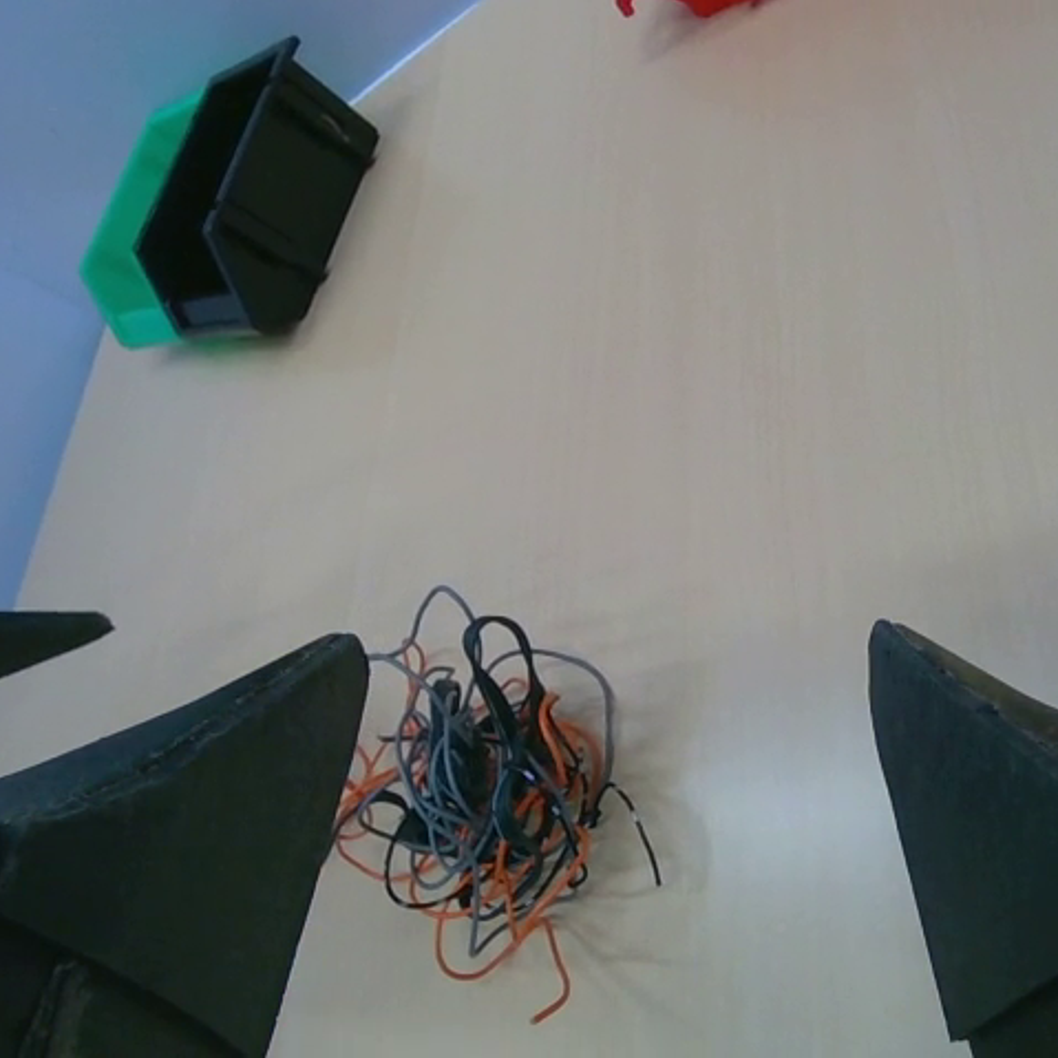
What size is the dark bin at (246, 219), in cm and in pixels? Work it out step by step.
Actual size ≈ 17.8 cm
Opposite edges: (195, 336), (313, 78)
Size in the image = √((313 - 195)² + (336 - 78)²) = 284 px
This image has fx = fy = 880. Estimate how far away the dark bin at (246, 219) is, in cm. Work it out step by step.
Distance = focal length · actual size / size in the image = 880 · 17.8 / 284 = 55.2 cm
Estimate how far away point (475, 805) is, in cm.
26.5
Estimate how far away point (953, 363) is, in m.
0.268
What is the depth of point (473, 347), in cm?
43.8
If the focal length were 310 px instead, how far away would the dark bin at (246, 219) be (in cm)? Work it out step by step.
Distance = focal length · actual size / size in the image = 310 · 17.8 / 284 = 19.4 cm
